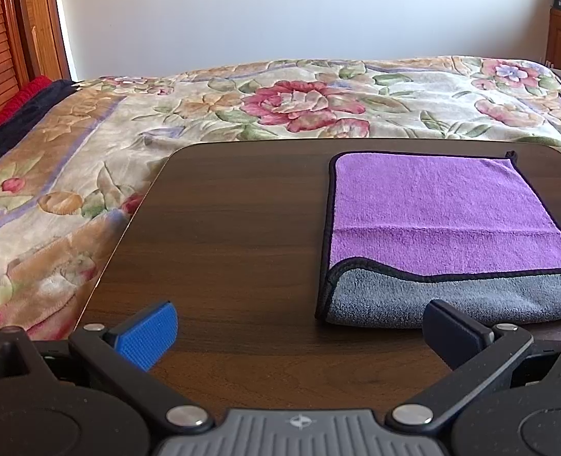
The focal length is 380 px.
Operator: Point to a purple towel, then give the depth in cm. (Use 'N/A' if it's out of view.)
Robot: (443, 208), 39.9 centimetres
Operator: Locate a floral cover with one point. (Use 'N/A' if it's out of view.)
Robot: (16, 218)
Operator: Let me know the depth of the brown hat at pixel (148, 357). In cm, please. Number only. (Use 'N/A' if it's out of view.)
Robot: N/A
